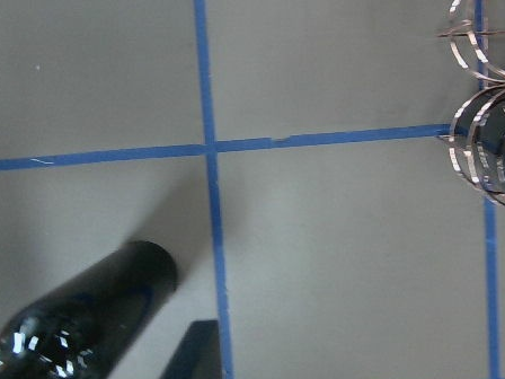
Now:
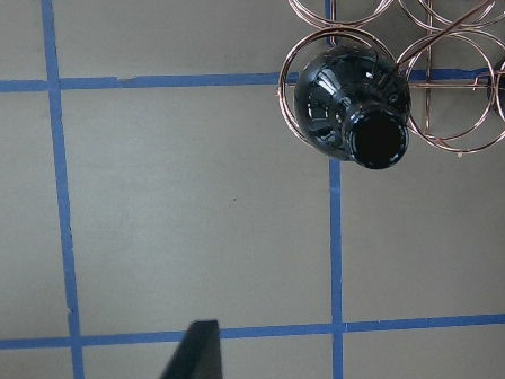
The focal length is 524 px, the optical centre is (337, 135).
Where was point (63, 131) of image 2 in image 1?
[220, 193]
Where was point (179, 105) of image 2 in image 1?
[332, 162]
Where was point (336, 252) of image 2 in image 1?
[493, 306]
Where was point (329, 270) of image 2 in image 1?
[486, 324]
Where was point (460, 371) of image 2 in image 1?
out of view
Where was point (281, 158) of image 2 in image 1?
[434, 211]
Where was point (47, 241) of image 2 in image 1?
[204, 303]
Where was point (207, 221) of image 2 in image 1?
[362, 278]
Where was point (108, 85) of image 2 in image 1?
[263, 145]
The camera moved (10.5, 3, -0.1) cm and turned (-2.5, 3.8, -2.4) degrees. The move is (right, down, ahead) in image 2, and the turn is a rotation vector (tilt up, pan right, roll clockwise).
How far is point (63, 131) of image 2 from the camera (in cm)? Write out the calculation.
Match in image 1: (220, 193)
Lens distortion: small
Corrected for the turn = (220, 193) rotated by (2.5, -3.8, 2.4) degrees = (182, 165)
Parallax in x = 182 - 63 = 119 px
Pixels from centre = 182 - 337 = -155 px
Depth = (focal length · move right - pixels from centre · move ahead) / parallax = (524 · 10.5 - (-155) · (-0.1)) / 119 = (5502 - 15.5) / 119 = 5486.5 / 119 = 46.1 cm
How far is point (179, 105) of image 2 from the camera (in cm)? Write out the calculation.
Match in image 1: (332, 162)
Lens distortion: small
Corrected for the turn = (332, 162) rotated by (2.5, -3.8, 2.4) degrees = (297, 138)
Parallax in x = 297 - 179 = 118 px
Pixels from centre = 297 - 337 = -40 px
Depth = (focal length · move right - pixels from centre · move ahead) / parallax = (524 · 10.5 - (-40) · (-0.1)) / 118 = (5502 - 4) / 118 = 5498 / 118 = 46.6 cm
